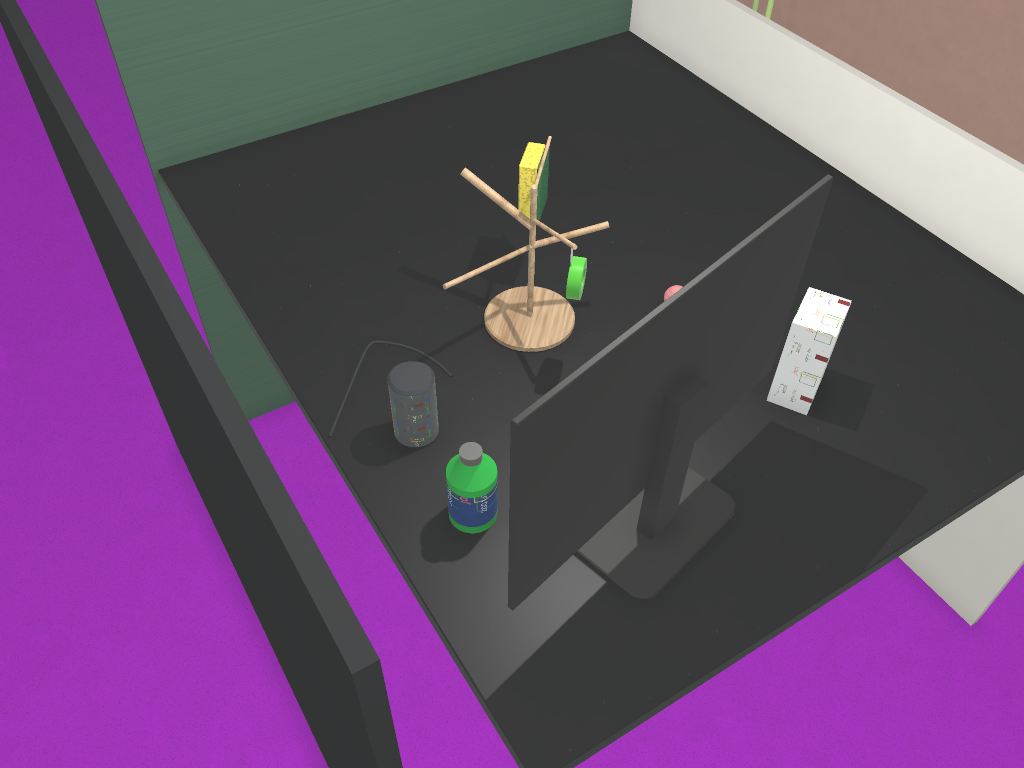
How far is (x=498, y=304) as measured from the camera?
152.0cm

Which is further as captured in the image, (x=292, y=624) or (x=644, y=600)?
(x=644, y=600)

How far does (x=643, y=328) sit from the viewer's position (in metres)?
0.886

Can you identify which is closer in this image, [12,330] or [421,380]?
[421,380]

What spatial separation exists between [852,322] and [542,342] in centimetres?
53.1

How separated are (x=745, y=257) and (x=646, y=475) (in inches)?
12.09

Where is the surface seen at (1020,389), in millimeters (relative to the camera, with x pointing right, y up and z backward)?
(802, -9, -1420)

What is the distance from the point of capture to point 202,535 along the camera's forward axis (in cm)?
214.3

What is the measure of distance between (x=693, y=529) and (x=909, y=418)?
41.8cm

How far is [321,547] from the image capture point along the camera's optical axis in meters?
2.124

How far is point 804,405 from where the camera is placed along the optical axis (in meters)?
1.366

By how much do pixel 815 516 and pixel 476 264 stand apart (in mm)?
725

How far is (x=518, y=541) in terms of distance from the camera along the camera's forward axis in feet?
3.084

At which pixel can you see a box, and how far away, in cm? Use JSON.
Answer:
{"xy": [808, 350], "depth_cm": 129.4}

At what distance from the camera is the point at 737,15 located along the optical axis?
1.901 m

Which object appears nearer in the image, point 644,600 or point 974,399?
point 644,600

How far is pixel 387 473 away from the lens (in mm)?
1294

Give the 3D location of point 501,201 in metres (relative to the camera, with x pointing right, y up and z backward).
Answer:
(-0.016, 0.277, -1.364)
